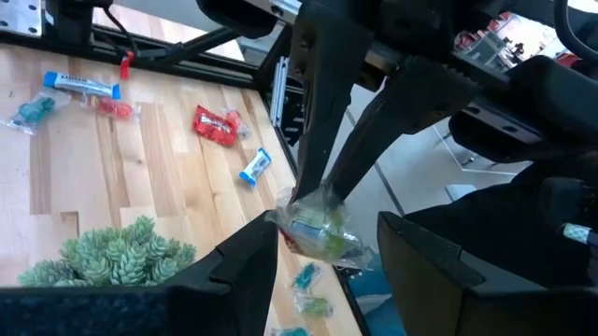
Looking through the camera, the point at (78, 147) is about 15.9 in away.
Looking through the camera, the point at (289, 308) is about 17.6 in away.
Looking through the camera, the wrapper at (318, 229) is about 4.2 in away.
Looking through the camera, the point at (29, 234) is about 12.8 in away.
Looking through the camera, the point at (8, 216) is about 12.7 in away.
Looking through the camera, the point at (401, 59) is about 5.1 in away.
